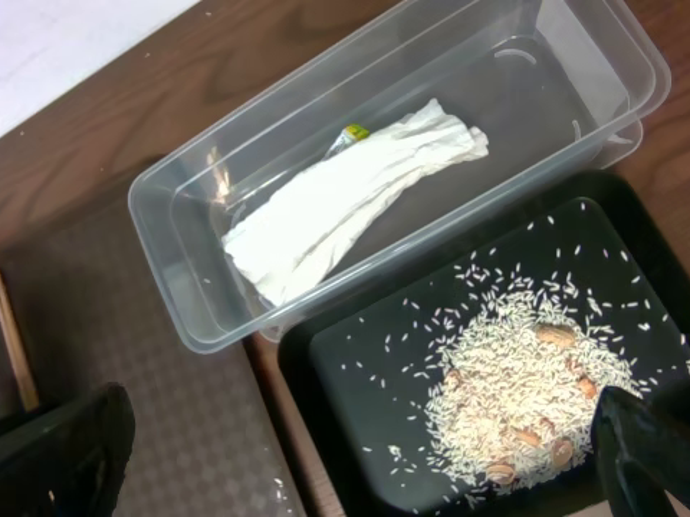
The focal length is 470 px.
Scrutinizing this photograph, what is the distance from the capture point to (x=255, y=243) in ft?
1.155

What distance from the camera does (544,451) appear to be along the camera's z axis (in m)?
0.322

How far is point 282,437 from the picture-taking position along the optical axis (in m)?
0.379

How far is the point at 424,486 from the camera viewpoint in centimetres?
34.5

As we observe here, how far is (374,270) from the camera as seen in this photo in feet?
1.007

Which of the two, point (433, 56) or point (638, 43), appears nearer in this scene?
point (638, 43)

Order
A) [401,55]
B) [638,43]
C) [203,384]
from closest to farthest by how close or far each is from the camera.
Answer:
[638,43] < [401,55] < [203,384]

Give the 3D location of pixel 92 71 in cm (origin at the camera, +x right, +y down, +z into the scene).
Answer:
(-25.2, -18.8, 46.8)

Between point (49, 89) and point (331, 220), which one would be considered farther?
point (49, 89)

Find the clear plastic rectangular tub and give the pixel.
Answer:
(174, 246)

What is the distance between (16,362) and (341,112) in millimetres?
395

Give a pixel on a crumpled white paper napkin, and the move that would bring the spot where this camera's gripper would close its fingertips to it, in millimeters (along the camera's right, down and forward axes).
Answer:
(334, 201), offset (-10, -76, 247)

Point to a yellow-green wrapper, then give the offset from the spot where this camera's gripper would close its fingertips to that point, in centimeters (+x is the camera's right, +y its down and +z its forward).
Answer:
(357,135), offset (0.7, -12.5, 24.8)

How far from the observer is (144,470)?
411mm

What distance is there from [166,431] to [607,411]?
0.399 m

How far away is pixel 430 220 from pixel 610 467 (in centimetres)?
27.6

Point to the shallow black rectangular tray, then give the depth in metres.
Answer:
[347,388], 0.368 metres

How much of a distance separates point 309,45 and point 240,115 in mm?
141

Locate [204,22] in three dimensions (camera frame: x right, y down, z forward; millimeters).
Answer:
(-131, -222, 438)

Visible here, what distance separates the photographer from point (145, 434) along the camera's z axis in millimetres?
414

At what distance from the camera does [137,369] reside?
1.385 feet
